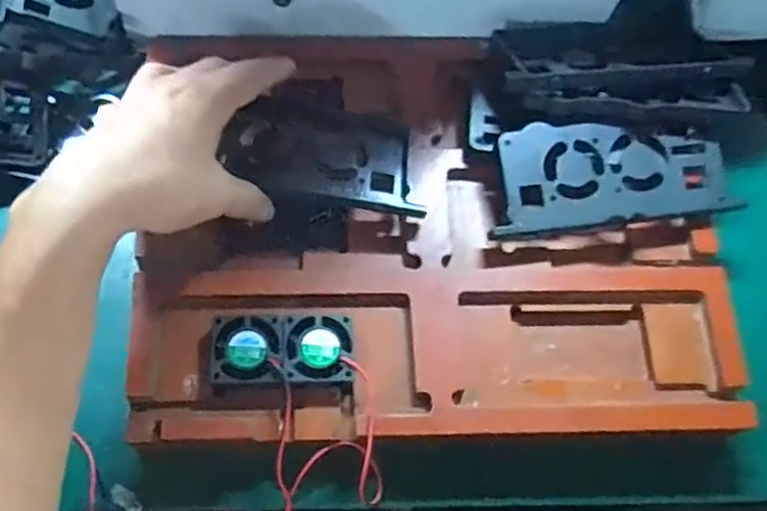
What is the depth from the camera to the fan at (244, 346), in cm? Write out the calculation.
Edge pixels: (209, 353), (279, 353)
True size parallel to the image plane ~ 4.0 cm
Size in pixels = 279 - 209 = 70 px
Focal length ~ 650 px
Distance = focal length * true size / size in pixels = 650 * 4.0 / 70 = 37.1 cm
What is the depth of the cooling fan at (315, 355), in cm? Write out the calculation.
Edge pixels: (321, 316), (321, 384)
True size parallel to the image plane ~ 3.9 cm
Size in pixels = 384 - 316 = 68 px
Distance = focal length * true size / size in pixels = 650 * 3.9 / 68 = 37.3 cm
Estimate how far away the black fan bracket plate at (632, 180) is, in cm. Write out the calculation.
Edge pixels: (490, 237), (740, 201)
True size parallel to the image plane ~ 15.1 cm
Size in pixels = sqrt((740 - 490)**2 + (237 - 201)**2) = 253 px
Distance = focal length * true size / size in pixels = 650 * 15.1 / 253 = 38.8 cm
